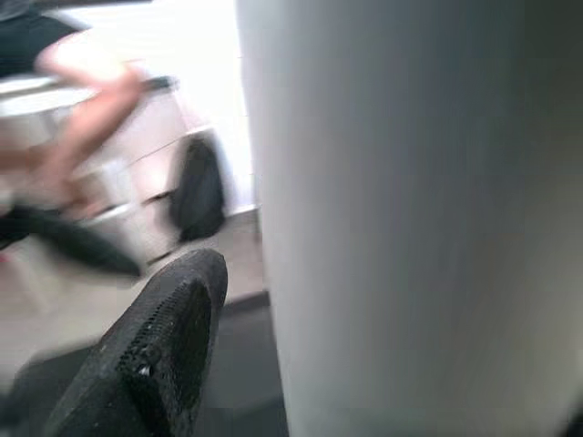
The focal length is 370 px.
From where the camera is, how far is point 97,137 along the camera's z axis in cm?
88.2

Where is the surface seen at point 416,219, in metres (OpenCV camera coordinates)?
(0.015, 0.001, 0.043)

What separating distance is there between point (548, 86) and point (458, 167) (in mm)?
11

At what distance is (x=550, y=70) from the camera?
0.119 feet

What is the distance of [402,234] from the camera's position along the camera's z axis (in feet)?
0.146

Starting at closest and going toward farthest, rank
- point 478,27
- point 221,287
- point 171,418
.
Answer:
point 478,27
point 171,418
point 221,287

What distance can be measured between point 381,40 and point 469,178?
18 mm

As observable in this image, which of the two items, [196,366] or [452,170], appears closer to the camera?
[452,170]

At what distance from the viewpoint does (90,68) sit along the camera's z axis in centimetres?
83.9

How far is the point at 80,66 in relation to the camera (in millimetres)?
837

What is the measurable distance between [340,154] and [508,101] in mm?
18

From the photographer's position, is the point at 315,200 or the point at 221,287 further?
the point at 221,287

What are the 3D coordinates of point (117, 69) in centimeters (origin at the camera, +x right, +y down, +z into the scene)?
(-40.1, -33.5, 84.9)

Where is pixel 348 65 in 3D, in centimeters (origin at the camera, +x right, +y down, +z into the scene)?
(0.6, -1.5, 3.7)

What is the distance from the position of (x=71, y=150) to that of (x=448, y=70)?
102.8 cm

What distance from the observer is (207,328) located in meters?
0.079

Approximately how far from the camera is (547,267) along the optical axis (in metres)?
0.046

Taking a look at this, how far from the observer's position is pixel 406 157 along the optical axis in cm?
4.0

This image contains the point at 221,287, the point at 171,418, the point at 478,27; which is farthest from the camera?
the point at 221,287

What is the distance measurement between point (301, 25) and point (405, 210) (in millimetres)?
23

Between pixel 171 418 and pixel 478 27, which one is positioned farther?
pixel 171 418

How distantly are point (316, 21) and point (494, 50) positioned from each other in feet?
0.057

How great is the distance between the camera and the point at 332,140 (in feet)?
0.140
